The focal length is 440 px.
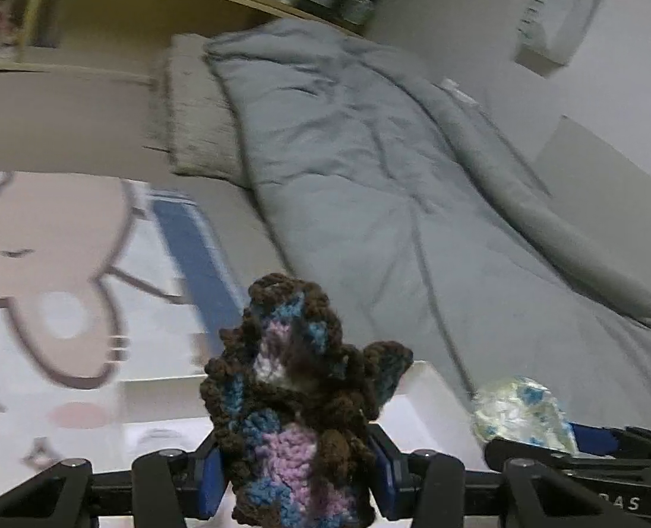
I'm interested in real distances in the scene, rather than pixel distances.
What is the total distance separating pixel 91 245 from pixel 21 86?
23.91 inches

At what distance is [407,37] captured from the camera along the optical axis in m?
1.273

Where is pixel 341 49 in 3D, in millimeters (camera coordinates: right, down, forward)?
(40, -467, 880)

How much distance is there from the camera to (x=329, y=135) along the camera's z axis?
71.5 centimetres

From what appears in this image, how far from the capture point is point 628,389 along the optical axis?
0.420 m

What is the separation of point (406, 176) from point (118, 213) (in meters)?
0.428

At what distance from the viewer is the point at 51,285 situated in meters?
0.377

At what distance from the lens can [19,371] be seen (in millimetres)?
290

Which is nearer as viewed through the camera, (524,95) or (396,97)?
(396,97)

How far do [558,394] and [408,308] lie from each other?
19.8 cm

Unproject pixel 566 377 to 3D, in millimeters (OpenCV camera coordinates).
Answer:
(250, 107, 398)

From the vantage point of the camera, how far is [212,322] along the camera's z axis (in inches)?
17.05

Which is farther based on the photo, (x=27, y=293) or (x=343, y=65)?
(x=343, y=65)

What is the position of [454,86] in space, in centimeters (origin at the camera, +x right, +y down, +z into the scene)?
(29.5, -41.4, 93.3)

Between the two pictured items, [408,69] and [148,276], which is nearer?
[148,276]

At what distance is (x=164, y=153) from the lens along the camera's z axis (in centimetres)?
77.4

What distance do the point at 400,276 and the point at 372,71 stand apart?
0.575m

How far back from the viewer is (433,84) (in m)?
0.864

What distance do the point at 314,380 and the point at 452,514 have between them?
5.8 centimetres

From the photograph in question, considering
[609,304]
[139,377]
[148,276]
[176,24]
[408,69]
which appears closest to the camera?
[139,377]

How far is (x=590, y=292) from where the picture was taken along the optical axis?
64.3 centimetres

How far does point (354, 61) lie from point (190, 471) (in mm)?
964

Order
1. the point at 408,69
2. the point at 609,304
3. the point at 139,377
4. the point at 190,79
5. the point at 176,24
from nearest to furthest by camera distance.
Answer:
1. the point at 139,377
2. the point at 609,304
3. the point at 190,79
4. the point at 408,69
5. the point at 176,24
